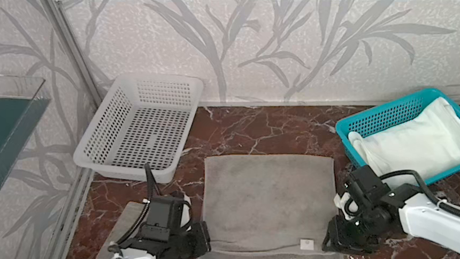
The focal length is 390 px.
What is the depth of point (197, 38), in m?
1.104
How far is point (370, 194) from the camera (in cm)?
73.3
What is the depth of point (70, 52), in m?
1.086
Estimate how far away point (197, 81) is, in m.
1.180
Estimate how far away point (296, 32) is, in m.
1.098
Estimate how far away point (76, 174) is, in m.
1.148
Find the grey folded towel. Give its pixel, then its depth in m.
(266, 215), 0.985 m
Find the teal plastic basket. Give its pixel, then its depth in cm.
(391, 113), 112.9 cm
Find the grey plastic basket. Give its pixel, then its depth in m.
(144, 121), 1.204 m
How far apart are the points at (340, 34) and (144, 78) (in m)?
0.595
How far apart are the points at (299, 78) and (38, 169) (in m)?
0.756
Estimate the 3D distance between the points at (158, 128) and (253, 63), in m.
0.348
